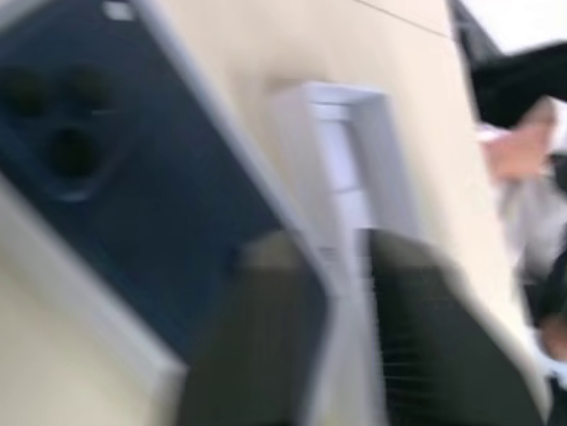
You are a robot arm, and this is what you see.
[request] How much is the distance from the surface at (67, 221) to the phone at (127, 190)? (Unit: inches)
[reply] Close to 0.9 in.
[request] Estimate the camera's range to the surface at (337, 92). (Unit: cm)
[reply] The surface at (337, 92) sits about 30.1 cm away.
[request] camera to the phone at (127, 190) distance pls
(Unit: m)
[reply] Roughly 0.163 m from the viewpoint.
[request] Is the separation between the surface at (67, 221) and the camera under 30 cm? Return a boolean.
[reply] true
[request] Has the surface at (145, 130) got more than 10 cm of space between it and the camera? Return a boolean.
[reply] true
